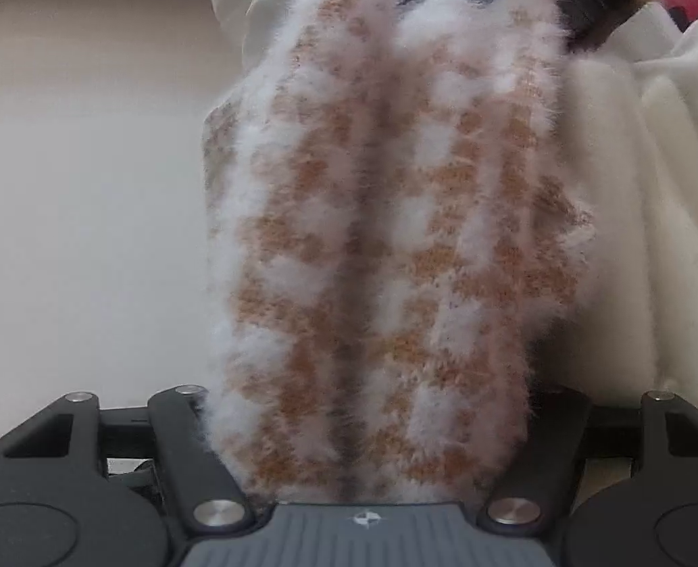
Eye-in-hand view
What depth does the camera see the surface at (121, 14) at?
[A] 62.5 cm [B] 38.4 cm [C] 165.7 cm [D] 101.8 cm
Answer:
D
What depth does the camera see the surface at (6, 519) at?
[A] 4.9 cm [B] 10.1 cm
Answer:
A
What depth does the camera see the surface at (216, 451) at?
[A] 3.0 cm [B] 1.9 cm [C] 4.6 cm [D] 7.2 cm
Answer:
D
